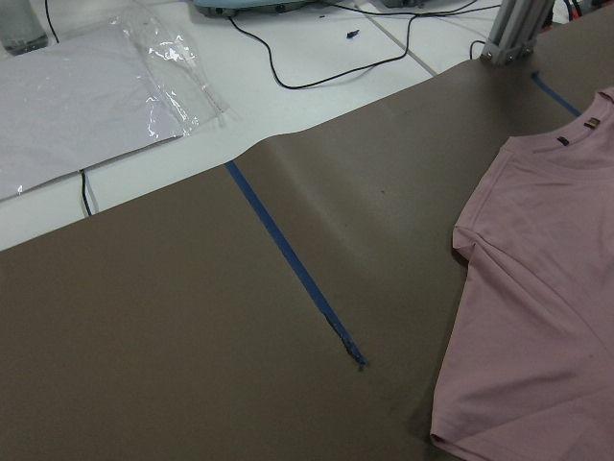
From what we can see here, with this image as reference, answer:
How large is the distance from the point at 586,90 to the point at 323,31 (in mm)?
436

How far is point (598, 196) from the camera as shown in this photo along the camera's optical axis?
465 millimetres

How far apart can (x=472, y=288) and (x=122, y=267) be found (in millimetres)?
317

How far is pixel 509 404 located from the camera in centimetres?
34.7

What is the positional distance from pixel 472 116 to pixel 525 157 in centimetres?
7.8

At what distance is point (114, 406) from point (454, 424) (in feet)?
0.844

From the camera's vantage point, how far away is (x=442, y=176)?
47.5 centimetres

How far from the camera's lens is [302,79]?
717 millimetres

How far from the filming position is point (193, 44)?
75.7cm

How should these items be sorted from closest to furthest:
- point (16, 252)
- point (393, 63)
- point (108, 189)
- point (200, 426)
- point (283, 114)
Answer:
point (200, 426), point (16, 252), point (108, 189), point (283, 114), point (393, 63)

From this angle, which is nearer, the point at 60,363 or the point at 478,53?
the point at 60,363

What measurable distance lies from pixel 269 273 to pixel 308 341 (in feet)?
0.239

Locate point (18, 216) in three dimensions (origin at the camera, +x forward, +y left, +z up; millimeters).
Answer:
(552, 358, 21)

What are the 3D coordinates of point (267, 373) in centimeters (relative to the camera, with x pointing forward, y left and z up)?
(35.6, 3.2, -11.1)

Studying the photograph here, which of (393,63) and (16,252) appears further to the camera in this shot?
(393,63)

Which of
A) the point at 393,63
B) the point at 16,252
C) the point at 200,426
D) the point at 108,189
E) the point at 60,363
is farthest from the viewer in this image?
the point at 393,63

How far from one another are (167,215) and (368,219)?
19.8 cm

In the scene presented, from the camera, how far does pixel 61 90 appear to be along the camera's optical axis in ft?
2.199

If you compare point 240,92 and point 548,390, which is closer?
point 548,390

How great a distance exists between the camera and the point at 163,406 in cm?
34.0

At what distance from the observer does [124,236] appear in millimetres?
422

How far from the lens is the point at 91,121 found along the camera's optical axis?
641mm

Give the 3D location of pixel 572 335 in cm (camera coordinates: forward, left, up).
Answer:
(38.0, -22.6, -8.7)
